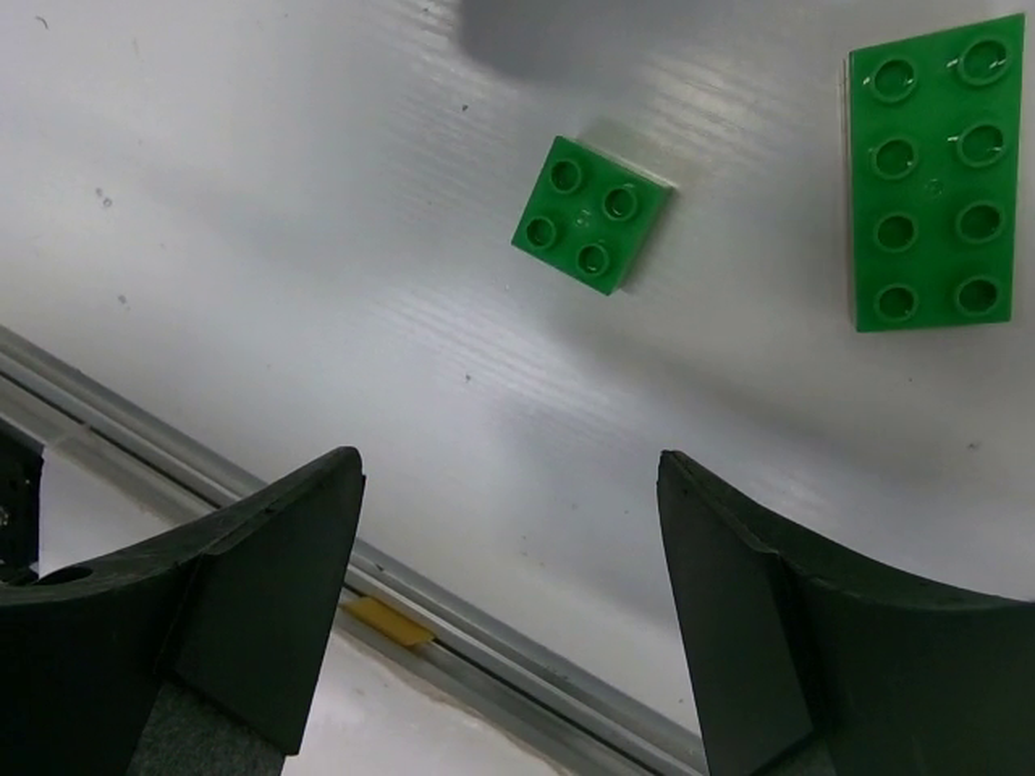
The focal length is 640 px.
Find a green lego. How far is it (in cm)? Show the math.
Location: (932, 97)
Endpoints: (935, 33), (943, 325)
Apparent span = sqrt((943 - 935)^2 + (325 - 33)^2) = 292 px
Actual span: about 6.2 cm
Distance from the camera = focal length * actual span / apparent span = 640 * 6.2 / 292 = 13.6 cm
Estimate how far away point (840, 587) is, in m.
0.07
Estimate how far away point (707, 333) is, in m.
0.18
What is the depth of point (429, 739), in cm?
26.2
